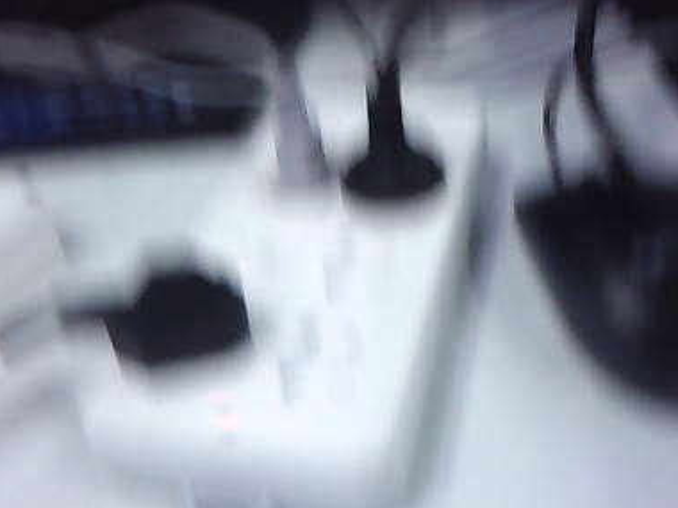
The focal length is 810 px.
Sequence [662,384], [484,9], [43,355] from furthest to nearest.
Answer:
[484,9] → [43,355] → [662,384]

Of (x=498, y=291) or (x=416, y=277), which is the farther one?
(x=498, y=291)

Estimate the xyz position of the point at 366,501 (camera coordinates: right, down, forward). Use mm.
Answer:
(7, 62, 208)

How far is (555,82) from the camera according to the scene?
0.441 m

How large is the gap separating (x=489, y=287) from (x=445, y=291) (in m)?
0.042

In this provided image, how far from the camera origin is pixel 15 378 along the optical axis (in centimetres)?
28.4

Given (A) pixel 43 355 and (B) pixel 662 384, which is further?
(A) pixel 43 355

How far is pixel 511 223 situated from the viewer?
0.327 metres

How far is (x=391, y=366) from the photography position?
0.223 m

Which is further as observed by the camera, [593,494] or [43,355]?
[43,355]

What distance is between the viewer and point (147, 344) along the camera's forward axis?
21.6cm

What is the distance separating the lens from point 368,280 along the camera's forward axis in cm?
25.4

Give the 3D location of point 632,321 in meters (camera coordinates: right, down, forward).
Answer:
(0.086, 0.020, 0.239)

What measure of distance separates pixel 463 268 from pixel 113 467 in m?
0.133

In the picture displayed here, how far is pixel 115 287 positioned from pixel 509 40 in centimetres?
29.6

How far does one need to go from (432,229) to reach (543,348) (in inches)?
2.10

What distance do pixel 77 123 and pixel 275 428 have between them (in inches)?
10.67

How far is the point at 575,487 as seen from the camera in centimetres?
22.5

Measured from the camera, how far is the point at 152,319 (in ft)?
0.717

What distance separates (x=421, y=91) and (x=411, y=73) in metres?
0.029

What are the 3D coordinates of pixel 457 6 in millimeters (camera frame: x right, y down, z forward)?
(81, -170, 548)

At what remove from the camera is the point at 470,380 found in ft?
0.851

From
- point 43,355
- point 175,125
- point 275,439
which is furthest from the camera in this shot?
point 175,125
